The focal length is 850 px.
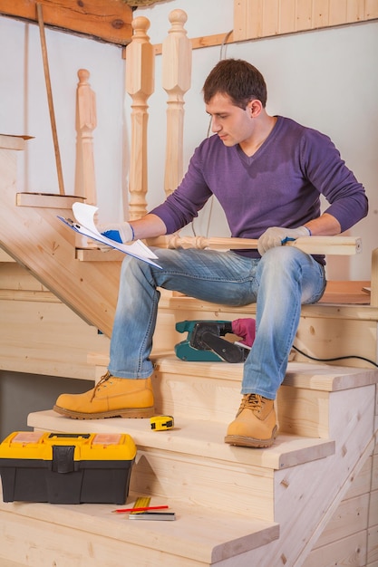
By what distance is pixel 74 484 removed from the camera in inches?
86.4

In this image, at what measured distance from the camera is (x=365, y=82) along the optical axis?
11.1 ft

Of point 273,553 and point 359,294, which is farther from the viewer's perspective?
point 359,294

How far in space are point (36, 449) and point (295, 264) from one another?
0.83m

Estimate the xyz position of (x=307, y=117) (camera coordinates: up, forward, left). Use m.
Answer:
(0.70, 3.57, -0.50)

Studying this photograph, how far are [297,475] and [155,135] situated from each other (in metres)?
2.32

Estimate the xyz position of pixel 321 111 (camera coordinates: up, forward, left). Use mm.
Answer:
(709, 3525, -546)

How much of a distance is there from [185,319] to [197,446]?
751 millimetres

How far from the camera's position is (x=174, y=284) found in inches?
101

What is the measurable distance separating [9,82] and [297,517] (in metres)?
2.40

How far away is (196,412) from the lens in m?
2.50

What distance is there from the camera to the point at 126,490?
7.23 feet

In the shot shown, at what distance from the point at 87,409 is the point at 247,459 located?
1.90ft

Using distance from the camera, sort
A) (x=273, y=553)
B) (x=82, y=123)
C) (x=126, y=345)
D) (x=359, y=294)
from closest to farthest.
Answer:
1. (x=273, y=553)
2. (x=126, y=345)
3. (x=359, y=294)
4. (x=82, y=123)

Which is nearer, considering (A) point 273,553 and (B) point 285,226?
(A) point 273,553

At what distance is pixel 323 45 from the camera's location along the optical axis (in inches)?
138

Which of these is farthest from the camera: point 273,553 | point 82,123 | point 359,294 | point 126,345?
point 82,123

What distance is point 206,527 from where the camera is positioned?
6.61ft

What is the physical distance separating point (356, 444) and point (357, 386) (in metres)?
0.17

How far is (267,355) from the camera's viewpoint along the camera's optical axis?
2.15 metres

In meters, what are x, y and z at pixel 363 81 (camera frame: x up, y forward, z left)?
(0.80, 3.38, -0.69)

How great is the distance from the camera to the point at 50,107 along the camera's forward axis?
377 cm

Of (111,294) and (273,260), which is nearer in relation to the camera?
(273,260)
